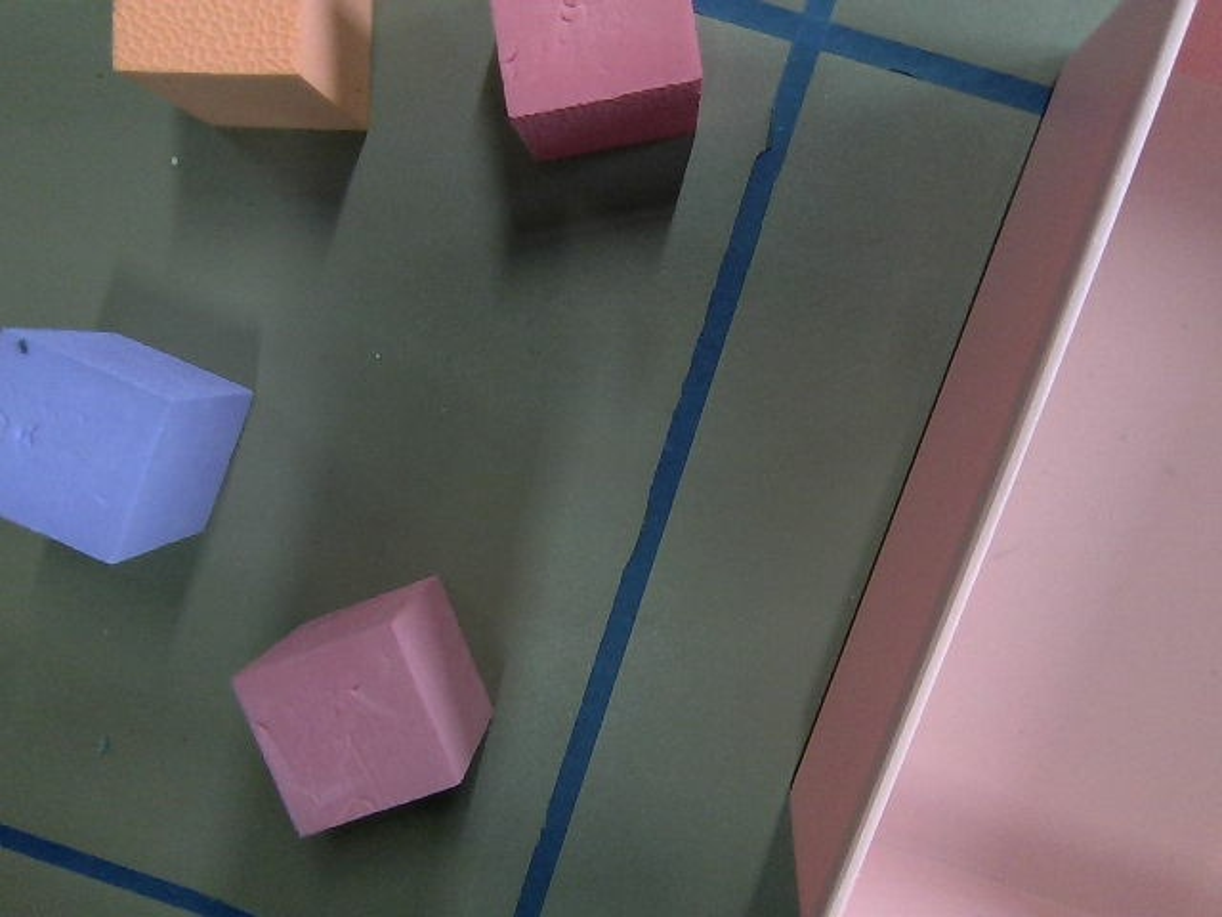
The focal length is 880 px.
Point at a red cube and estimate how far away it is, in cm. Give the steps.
Position in the image: (361, 709)
Endpoints: (263, 752), (473, 667)
Apparent size = √((473 - 263)² + (752 - 667)²) = 227 px
Actual size ≈ 7.8 cm
Depth = focal length × actual size / apparent size = 880 × 7.8 / 227 = 30.2 cm
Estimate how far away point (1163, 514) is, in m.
0.321
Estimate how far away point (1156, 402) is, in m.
0.317
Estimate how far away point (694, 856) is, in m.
0.347
